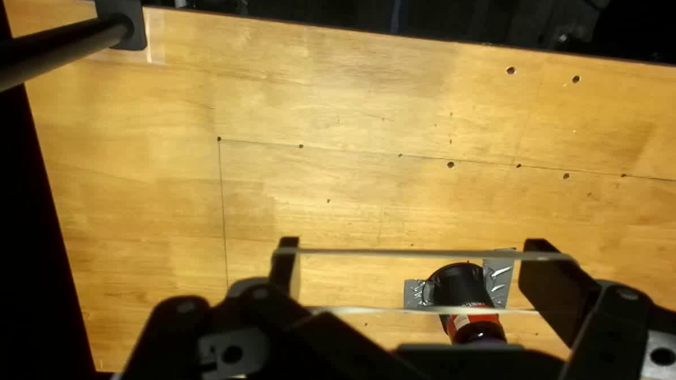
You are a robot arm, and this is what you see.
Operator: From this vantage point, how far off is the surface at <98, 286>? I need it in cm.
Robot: 63.0 cm
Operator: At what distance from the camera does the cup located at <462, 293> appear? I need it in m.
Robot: 0.596 m
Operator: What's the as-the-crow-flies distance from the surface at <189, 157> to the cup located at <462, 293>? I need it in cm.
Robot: 41.8 cm
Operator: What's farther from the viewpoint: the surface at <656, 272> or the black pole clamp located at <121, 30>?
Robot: the surface at <656, 272>
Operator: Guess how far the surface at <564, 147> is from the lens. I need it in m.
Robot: 0.542 m
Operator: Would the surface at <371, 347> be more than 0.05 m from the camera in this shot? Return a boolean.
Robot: true
